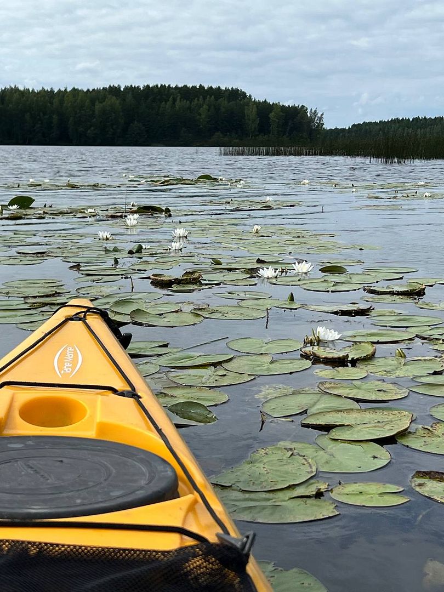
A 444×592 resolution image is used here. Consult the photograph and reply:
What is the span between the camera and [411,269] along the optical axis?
15.6ft

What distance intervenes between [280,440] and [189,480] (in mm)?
836

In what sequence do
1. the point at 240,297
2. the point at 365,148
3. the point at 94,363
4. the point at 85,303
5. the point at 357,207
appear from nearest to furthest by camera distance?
the point at 94,363, the point at 85,303, the point at 240,297, the point at 357,207, the point at 365,148

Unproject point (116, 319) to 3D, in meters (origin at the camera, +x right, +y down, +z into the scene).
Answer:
(-0.56, 0.13, 3.50)

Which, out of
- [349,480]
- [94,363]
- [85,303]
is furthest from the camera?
[85,303]

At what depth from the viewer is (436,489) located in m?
1.83

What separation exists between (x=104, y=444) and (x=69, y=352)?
88 cm

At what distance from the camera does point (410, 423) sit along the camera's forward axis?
220cm

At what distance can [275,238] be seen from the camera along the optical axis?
6.41 m

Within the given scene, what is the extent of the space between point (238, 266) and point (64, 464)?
3602 millimetres

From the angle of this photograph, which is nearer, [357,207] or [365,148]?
[357,207]

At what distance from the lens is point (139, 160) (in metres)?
31.8

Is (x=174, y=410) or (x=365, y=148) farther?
(x=365, y=148)

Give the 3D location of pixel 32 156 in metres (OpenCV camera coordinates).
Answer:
(-10.31, -7.59, 35.56)

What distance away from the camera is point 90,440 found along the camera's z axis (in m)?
1.54

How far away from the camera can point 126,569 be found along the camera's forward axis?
1.11 metres

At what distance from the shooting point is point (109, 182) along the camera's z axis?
1566cm

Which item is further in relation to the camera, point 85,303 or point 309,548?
point 85,303

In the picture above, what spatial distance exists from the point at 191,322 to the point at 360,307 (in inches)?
39.4

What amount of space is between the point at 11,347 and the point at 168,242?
3468 millimetres

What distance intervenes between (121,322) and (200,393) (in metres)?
1.04

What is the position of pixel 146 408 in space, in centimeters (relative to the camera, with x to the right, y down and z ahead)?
(-21, 31, 181)

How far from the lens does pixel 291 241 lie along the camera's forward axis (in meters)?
6.21
